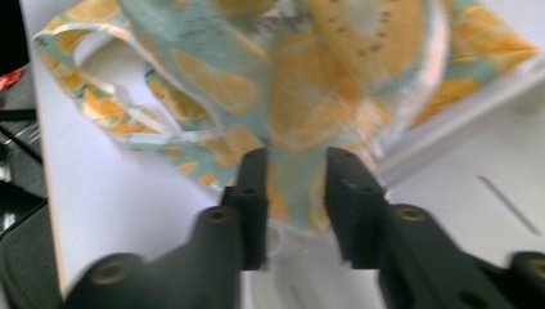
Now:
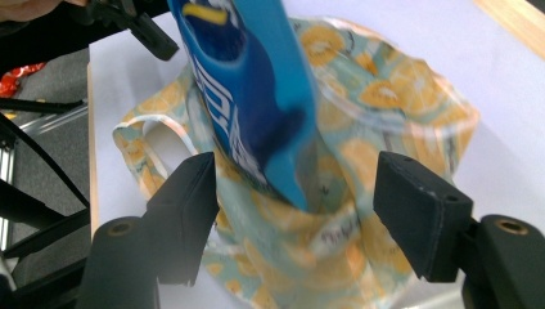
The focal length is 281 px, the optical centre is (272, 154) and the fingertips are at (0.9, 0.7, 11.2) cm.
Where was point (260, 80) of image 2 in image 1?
out of view
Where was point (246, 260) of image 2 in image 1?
[225, 150]
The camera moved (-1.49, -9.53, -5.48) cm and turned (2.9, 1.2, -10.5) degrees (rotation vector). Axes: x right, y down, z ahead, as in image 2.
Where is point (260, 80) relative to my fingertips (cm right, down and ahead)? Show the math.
Match in image 1: out of view, so can't triangulate
Estimated depth ≈ 12.3 cm
Right of the camera = (x − centre x) × depth ÷ focal length = (260 − 272) × 12.3 ÷ 281 = -0.5 cm
Down from the camera = (y − centre y) × depth ÷ focal length = (80 − 154) × 12.3 ÷ 281 = -3.2 cm
From the fingertips = (right, down, depth) − fingertips = (-0.5, -3.2, 12.3) − (0.9, 0.7, 11.2) = (-1.4, -3.9, 1.1) cm
Between the fingers? no
